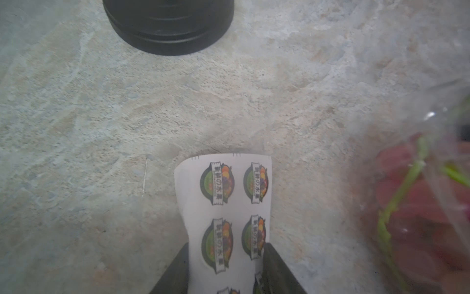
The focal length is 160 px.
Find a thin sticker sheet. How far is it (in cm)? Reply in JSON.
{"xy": [222, 186], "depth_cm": 10.5}
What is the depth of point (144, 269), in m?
0.093
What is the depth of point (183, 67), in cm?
13.3
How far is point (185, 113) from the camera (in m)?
0.122
